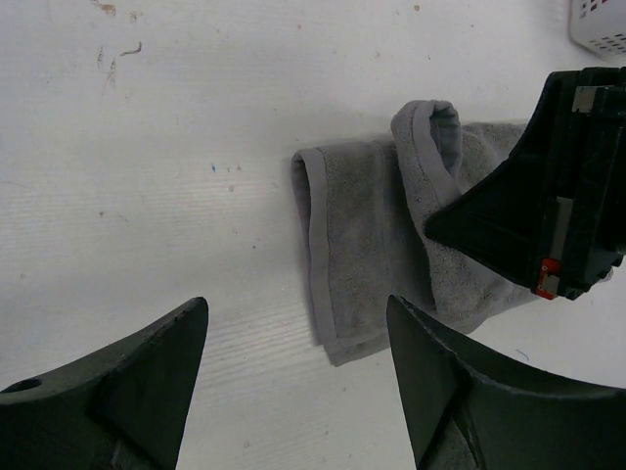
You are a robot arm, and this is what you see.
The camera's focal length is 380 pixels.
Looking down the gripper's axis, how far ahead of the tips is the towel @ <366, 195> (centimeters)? 14.6 centimeters.
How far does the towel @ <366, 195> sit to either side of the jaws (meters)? My estimate is 0.046 meters to the right.
